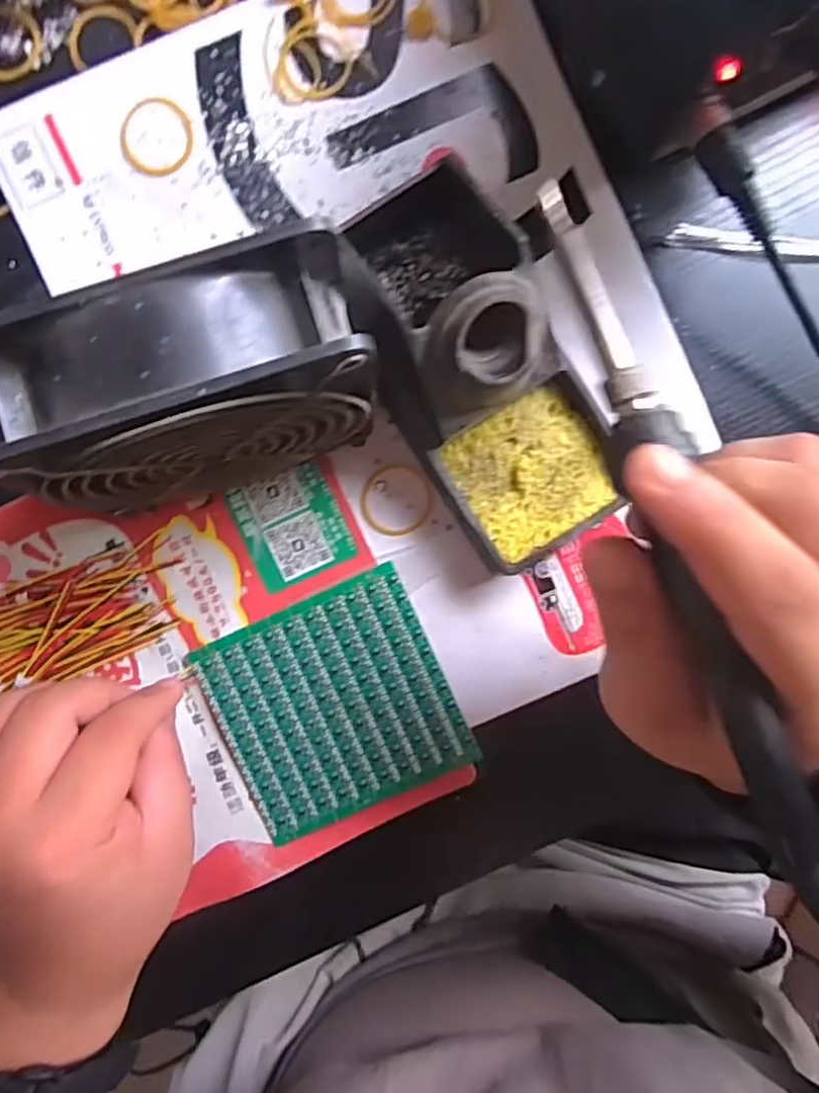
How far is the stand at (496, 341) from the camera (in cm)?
26.6
